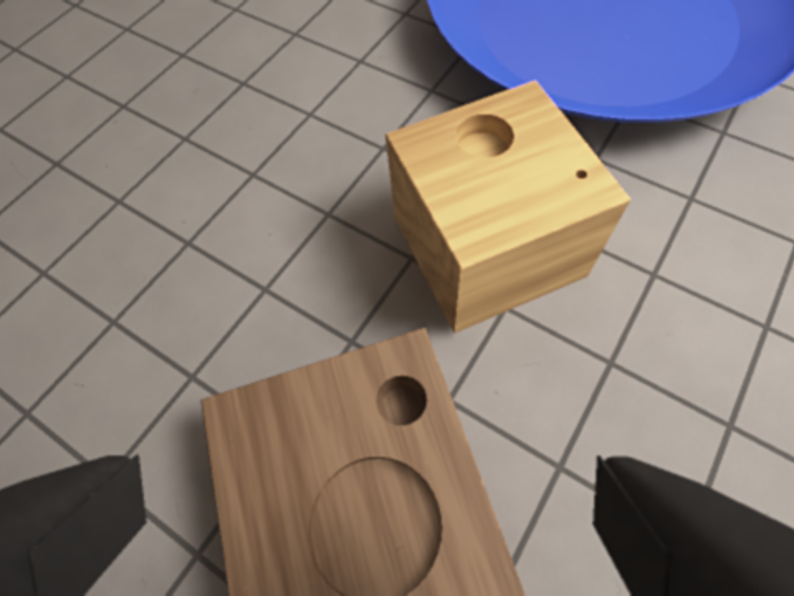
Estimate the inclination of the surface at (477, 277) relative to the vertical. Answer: 0°
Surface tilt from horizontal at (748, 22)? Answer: 25°
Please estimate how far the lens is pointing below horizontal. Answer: 63°
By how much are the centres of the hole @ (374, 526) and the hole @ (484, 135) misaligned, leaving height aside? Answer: 13cm
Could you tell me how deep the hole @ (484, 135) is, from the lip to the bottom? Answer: 1cm
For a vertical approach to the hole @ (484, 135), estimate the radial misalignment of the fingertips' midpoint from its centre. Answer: 13cm
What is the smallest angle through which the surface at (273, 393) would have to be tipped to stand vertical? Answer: 90°
